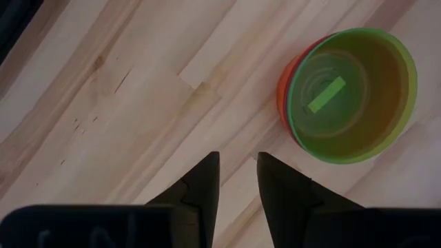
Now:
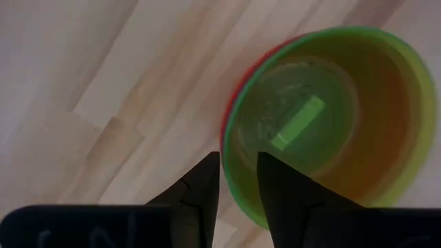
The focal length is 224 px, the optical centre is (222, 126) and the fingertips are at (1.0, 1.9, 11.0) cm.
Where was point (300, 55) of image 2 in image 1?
[330, 48]
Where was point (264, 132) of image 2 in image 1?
[304, 100]
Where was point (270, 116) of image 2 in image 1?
[309, 89]
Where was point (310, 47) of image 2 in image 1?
[337, 43]
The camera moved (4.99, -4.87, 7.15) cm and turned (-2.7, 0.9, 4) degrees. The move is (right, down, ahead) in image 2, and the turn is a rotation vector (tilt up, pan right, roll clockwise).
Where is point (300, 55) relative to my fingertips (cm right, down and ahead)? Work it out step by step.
Same point in image 1: (330, 48)
Lens distortion: small
Without the rotation = (330, 48) rotated by (2.7, -0.9, -4) degrees = (322, 29)
Disparity in y = 29 − 55 = -26 px
Pixels from centre = 29 − 126 = -97 px
Depth = (focal length × move down − pixels from centre × move ahead) / disparity = (224 × (-4.87) − (-97) × 7.15) / (-26) = (-1090.88 − (-693.55)) / (-26) = -397.33 / (-26) = 15.3 cm
Right of the camera = (x − centre x) × depth / focal length = (300 − 222) × 15.3 / 224 = 5.3 cm
Down from the camera = (y − centre y) × depth / focal length = (55 − 126) × 15.3 / 224 = -4.8 cm
From the fingertips = (right, down, depth) − fingertips = (5.3, -4.8, 15.3) − (1.0, 1.9, 11.0) = (4.3, -6.7, 4.3) cm
Between the fingers? no
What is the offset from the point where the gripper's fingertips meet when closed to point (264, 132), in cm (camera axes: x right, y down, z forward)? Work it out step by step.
Same point in image 1: (304, 100)
Lens distortion: small
Without the rotation = (304, 100) rotated by (2.7, -0.9, -4) degrees = (298, 84)
Disparity in y = 84 − 132 = -48 px
Pixels from centre = 84 − 126 = -42 px
Depth = (focal length × move down − pixels from centre × move ahead) / disparity = (224 × (-4.87) − (-42) × 7.15) / (-48) = (-1090.88 − (-300.3)) / (-48) = -790.58 / (-48) = 16.5 cm
Right of the camera = (x − centre x) × depth / focal length = (264 − 222) × 16.5 / 224 = 3.1 cm
Down from the camera = (y − centre y) × depth / focal length = (132 − 126) × 16.5 / 224 = 0.4 cm
From the fingertips = (right, down, depth) − fingertips = (3.1, 0.4, 16.5) − (1.0, 1.9, 11.0) = (2.1, -1.5, 5.5) cm
Between the fingers? no
